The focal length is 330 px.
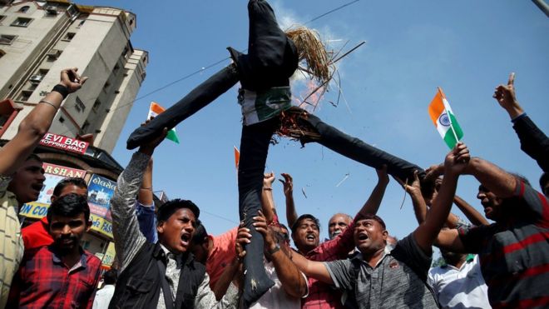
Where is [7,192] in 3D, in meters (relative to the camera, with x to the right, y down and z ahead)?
(-1.73, 0.25, 2.12)

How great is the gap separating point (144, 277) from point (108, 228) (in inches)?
828

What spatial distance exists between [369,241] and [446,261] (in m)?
1.56

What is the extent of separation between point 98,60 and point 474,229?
3391 cm

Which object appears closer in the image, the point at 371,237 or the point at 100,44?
the point at 371,237

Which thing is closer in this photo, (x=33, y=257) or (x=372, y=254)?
(x=33, y=257)

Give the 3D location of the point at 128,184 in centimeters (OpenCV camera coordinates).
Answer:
(-103, 21, 231)

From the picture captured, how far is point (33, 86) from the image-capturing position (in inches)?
1093

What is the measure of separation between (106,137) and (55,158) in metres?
11.4

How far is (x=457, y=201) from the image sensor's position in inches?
144

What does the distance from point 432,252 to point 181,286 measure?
1.93 meters

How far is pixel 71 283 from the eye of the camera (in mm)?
2443

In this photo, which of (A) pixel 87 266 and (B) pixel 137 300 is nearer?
(B) pixel 137 300

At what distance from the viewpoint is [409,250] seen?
2.62 metres

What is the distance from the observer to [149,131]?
249cm

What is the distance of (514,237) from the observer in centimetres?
221

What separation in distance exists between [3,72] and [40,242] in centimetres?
3307

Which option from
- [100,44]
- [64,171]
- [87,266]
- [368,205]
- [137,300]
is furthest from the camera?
[100,44]

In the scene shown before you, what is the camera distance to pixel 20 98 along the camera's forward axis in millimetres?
27094

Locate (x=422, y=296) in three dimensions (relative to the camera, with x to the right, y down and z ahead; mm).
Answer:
(1128, 1080, 2492)

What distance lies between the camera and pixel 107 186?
2147cm

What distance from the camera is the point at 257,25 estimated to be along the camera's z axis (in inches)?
111

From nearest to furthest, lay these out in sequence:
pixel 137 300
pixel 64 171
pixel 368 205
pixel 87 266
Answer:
pixel 137 300
pixel 87 266
pixel 368 205
pixel 64 171
